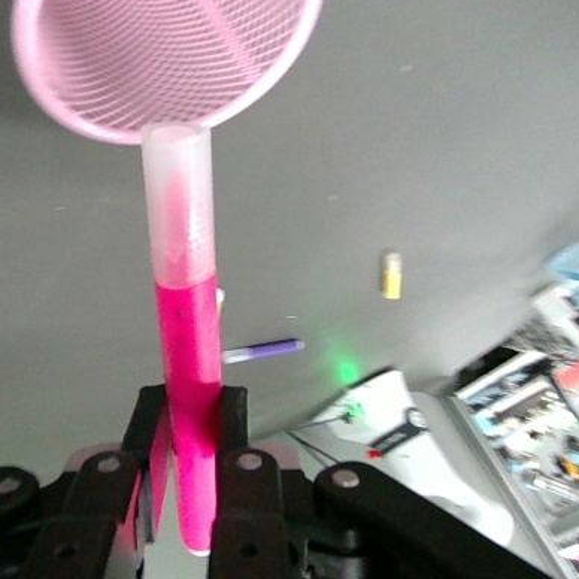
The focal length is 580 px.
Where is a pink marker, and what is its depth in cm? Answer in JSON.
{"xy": [178, 179], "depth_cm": 11.8}
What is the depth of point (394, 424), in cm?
109.9
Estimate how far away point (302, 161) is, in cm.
41.7
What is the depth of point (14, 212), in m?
0.333
